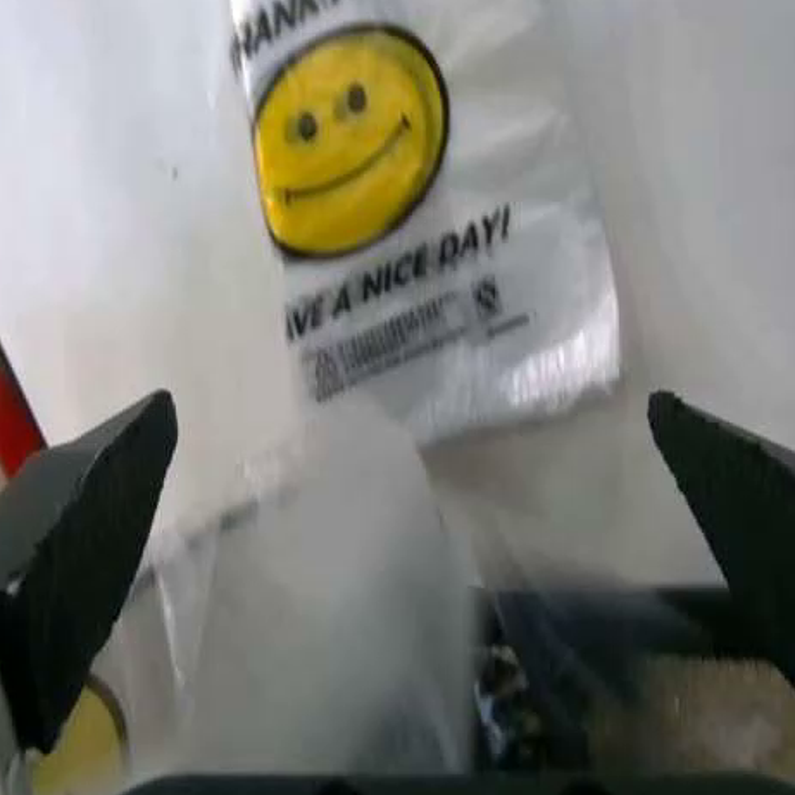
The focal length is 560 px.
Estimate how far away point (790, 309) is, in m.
0.34
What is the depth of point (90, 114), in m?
0.62
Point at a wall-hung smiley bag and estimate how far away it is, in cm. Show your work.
Location: (431, 212)
Edge pixels: (267, 223), (582, 159)
Size in the image = sqrt((582 - 267)**2 + (223 - 159)**2) = 321 px
Real size ~ 22.5 cm
Distance from the camera = focal length * real size / size in the image = 560 * 22.5 / 321 = 39.3 cm
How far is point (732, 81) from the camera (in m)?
0.32
